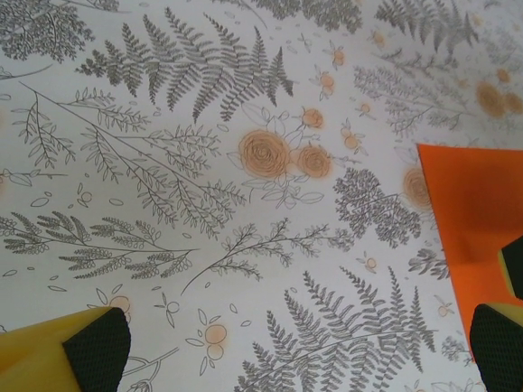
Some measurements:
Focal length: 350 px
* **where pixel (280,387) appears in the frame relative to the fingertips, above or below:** below
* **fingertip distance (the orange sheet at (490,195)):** 32 cm
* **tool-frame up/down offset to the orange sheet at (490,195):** down by 8 cm
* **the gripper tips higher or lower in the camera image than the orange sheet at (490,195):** lower
